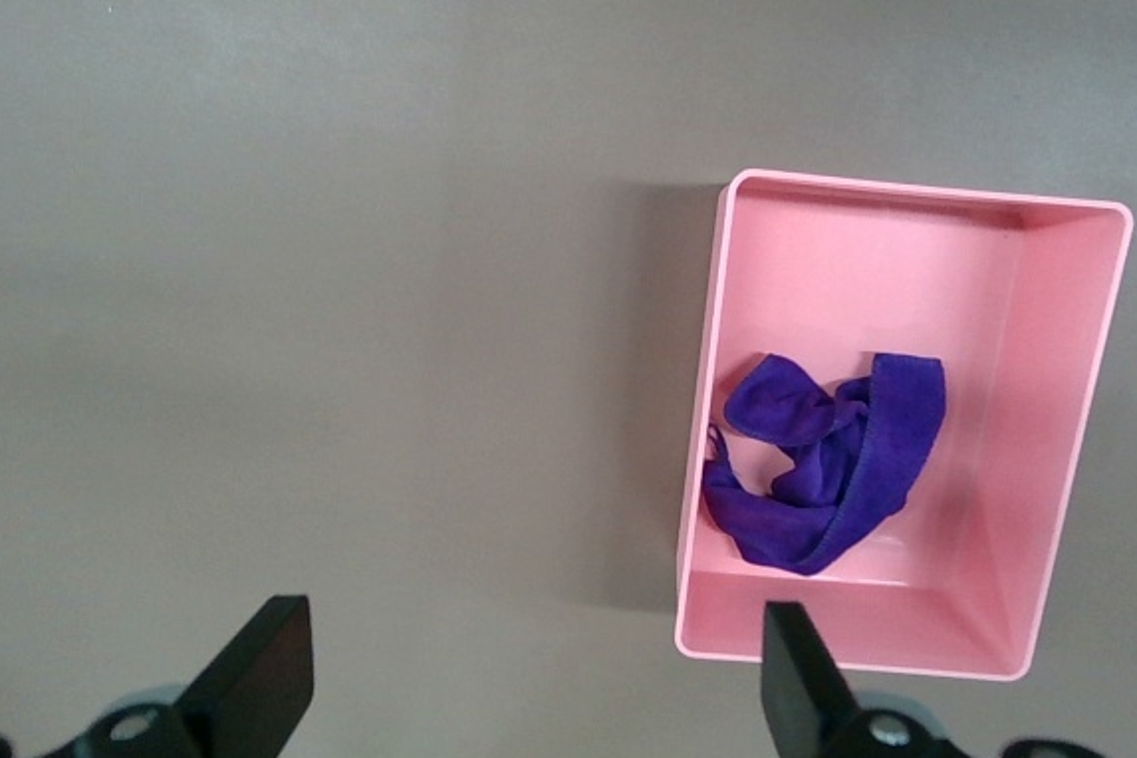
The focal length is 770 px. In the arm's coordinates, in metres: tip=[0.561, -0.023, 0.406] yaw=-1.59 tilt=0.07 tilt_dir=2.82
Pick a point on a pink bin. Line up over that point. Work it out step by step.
Pink bin: at (1066, 435)
Spot straight below the gripper: (587, 317)
Gap right in the picture: about 0.307 m
Gap up in the picture: about -0.065 m
Picture right, in the arm's axes = (cos(yaw), sin(yaw)) = (cos(-1.59), sin(-1.59)) = (-0.019, -1.000)
Picture up, in the arm's axes = (-sin(yaw), cos(yaw)) = (1.000, -0.019)
Move = gap right * picture right + gap up * picture up = 0.307 * (-0.019, -1.000) + (-0.065) * (1.000, -0.019) = (-0.071, -0.306) m
Target = tip + move = (0.561, -0.023) + (-0.071, -0.306) = (0.490, -0.329) m
Distance to move = sqrt((-0.071)^2 + (-0.306)^2) = 0.314 m
Already lined up (within 0.02 m)? 0.314 >= 0.02, so no
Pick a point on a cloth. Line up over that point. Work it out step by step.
Cloth: at (828, 465)
Spot straight below the gripper: (587, 317)
Gap right in the picture: about 0.170 m
Gap up in the picture: about -0.102 m
Picture right, in the arm's axes = (cos(yaw), sin(yaw)) = (cos(-1.59), sin(-1.59)) = (-0.019, -1.000)
Picture up, in the arm's axes = (-sin(yaw), cos(yaw)) = (1.000, -0.019)
Move = gap right * picture right + gap up * picture up = 0.170 * (-0.019, -1.000) + (-0.102) * (1.000, -0.019) = (-0.105, -0.168) m
Target = tip + move = (0.561, -0.023) + (-0.105, -0.168) = (0.456, -0.191) m
Distance to move = sqrt((-0.105)^2 + (-0.168)^2) = 0.198 m
Already lined up (within 0.02 m)? 0.198 >= 0.02, so no
